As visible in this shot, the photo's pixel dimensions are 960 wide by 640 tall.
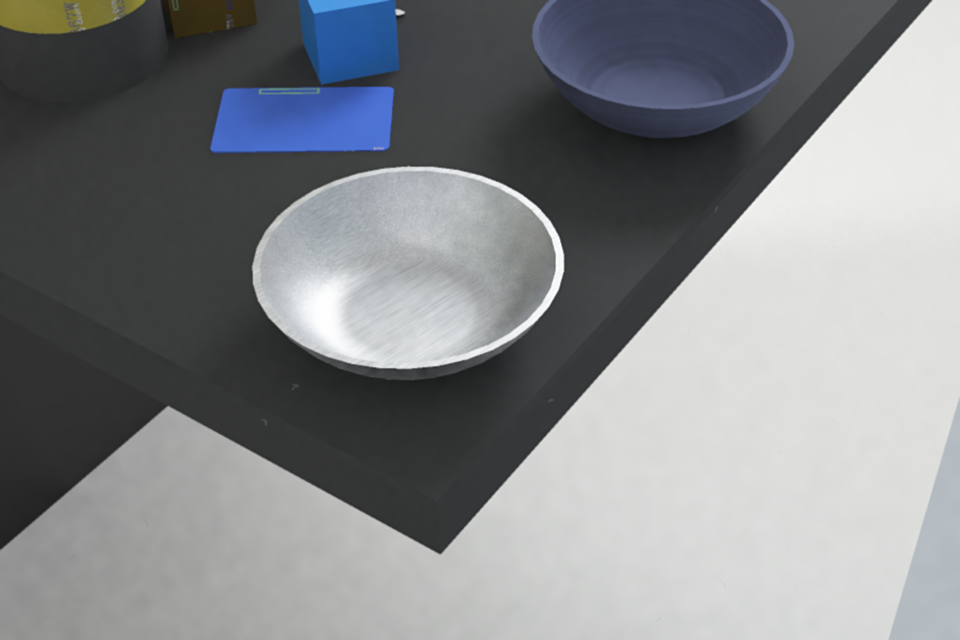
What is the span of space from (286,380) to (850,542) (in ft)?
3.985

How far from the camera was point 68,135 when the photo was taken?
72.4 cm

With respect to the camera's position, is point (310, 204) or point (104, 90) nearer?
point (310, 204)

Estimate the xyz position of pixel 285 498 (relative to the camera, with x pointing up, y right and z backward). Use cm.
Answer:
(-21.0, -22.8, -174.0)

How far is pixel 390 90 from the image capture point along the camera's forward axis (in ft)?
2.452

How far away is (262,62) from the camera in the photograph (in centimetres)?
77.0

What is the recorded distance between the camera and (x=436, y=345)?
23.81 inches

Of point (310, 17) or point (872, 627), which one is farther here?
point (872, 627)

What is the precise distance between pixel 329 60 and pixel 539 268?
0.656ft

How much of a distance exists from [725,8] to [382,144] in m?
0.189

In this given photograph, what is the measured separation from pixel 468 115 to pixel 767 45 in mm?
150

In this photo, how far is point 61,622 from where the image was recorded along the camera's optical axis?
1.614 m

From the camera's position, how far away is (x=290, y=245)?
0.623m

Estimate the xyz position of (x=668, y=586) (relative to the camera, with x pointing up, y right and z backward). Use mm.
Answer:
(-295, 209, -1639)

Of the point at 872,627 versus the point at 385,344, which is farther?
the point at 872,627

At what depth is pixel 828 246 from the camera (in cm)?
206.6

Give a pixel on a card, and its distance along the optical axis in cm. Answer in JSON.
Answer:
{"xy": [304, 120], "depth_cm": 72.9}

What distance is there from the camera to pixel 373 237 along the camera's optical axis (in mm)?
645
